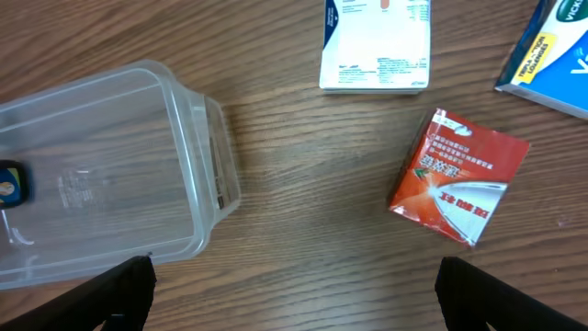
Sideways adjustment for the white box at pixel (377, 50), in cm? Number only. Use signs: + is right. +6.2
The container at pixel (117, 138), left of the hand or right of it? left
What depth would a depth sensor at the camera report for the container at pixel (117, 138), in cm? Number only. 31.4
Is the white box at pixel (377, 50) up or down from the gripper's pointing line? up
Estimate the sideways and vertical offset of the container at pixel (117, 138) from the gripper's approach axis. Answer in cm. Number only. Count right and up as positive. -18.6, -3.4
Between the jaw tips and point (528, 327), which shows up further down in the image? point (528, 327)
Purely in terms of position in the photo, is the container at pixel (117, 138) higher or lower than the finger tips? higher
